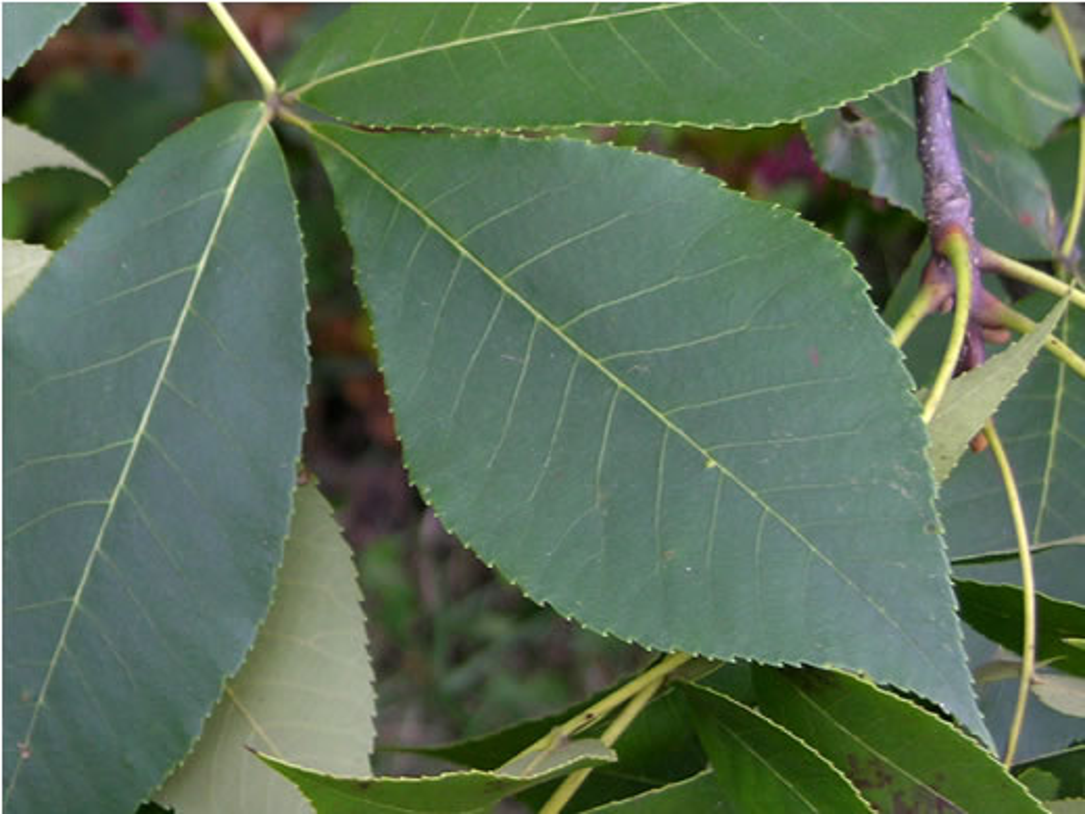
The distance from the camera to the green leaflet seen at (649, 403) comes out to 374 mm.
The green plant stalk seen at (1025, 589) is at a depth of 388 mm.
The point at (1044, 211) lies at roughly 487 mm from the camera.
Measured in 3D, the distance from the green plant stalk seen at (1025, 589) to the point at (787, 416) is 57 mm.
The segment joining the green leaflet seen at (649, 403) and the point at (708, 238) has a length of 32 mm.
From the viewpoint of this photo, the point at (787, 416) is 370 mm away.
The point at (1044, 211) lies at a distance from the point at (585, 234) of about 149 mm.
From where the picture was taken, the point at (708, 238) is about 381 mm away.
